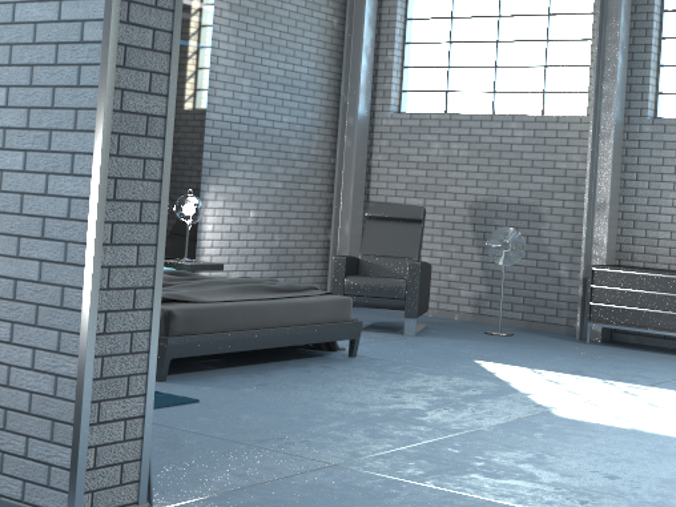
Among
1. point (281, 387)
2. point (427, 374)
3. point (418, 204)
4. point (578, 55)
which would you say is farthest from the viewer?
point (418, 204)

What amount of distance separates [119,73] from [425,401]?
11.6 ft

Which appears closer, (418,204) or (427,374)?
(427,374)

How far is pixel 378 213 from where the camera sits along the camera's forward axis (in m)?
10.7

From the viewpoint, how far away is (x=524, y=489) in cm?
487

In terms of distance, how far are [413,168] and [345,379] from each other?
4748mm

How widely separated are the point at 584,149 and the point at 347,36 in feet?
9.25

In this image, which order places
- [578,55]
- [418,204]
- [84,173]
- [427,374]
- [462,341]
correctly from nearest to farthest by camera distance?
[84,173], [427,374], [462,341], [578,55], [418,204]

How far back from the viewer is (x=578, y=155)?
10714 millimetres

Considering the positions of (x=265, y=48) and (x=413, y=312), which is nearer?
(x=413, y=312)

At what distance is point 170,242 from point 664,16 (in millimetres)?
4821

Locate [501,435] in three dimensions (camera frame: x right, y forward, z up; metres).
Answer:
(0.82, 5.94, -0.91)

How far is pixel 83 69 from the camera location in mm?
3856

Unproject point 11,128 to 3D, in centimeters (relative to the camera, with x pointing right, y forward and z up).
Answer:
(-110, 407, 43)

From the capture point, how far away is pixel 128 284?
3.95 metres

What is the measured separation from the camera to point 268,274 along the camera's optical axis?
37.6ft

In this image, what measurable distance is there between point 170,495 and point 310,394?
238cm

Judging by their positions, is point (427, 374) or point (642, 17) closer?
point (427, 374)

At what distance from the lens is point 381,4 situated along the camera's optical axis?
12.0 m

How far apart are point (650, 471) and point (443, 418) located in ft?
4.33

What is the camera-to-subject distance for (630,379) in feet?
26.7

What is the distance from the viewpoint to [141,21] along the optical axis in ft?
12.7

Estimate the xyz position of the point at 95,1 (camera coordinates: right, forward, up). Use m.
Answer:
(-0.78, 3.83, 0.81)
